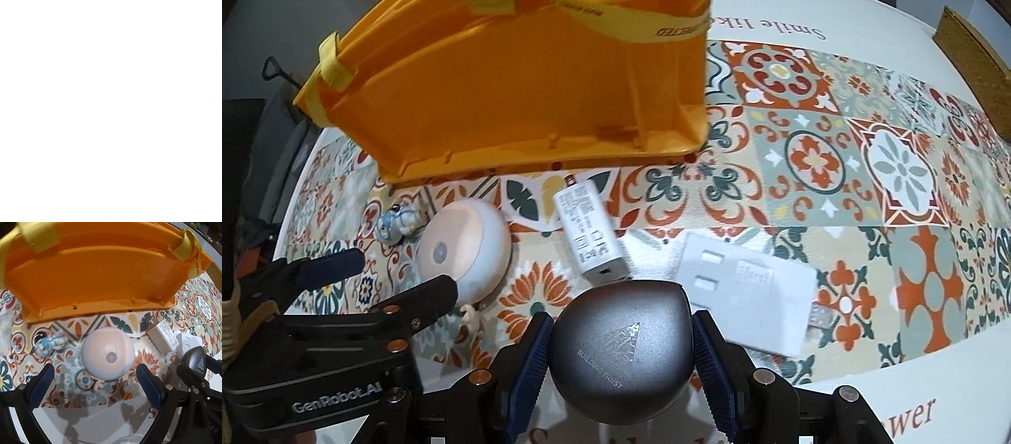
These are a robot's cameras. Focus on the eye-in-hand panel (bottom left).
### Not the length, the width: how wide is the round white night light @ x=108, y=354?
7 cm

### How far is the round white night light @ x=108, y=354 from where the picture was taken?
12 cm

